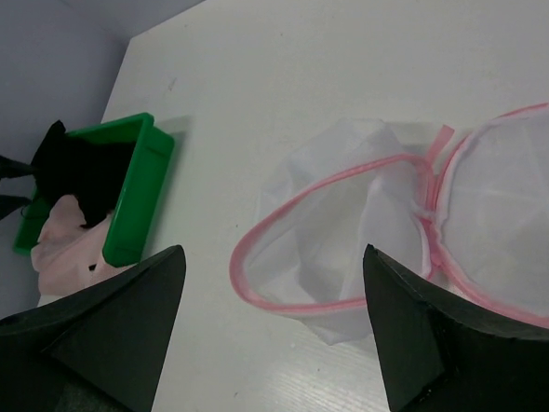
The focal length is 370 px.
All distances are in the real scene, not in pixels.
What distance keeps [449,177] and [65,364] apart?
0.295 m

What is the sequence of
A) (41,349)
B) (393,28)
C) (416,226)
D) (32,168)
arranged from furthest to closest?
(32,168), (393,28), (416,226), (41,349)

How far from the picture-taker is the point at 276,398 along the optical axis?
0.334m

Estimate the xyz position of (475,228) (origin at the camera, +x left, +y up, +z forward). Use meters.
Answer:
(-0.153, -0.017, 0.272)

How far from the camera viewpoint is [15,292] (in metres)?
0.730

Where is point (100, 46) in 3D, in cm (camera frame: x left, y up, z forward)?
(40.1, 36.7, 85.0)

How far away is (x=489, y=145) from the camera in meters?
0.285

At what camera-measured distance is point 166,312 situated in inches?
4.94

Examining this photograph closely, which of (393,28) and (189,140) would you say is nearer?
(393,28)

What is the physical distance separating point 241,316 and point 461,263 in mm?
226

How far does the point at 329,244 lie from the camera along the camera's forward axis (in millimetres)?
350

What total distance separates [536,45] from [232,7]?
0.468 m

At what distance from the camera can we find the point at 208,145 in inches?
20.67

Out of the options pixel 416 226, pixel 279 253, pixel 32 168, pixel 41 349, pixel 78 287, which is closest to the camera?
pixel 41 349

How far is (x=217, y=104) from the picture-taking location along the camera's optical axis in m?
0.546

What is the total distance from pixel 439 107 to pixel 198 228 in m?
0.317

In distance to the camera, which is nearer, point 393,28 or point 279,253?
point 279,253

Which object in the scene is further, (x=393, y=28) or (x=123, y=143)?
(x=123, y=143)

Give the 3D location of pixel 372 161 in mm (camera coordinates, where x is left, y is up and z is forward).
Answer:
(-75, 34, 279)

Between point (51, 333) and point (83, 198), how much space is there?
68.4 cm

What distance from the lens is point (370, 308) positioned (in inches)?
5.25

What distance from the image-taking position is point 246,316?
38.7 cm

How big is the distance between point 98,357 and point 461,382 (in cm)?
7.6
